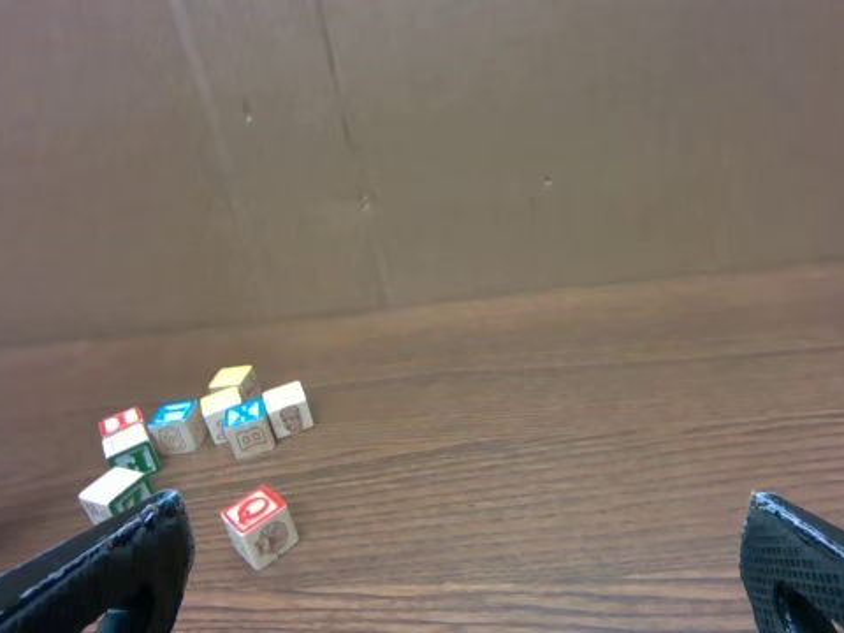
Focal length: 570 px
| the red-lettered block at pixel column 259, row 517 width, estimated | 3.6 cm. |
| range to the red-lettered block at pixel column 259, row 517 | 33.3 cm. |
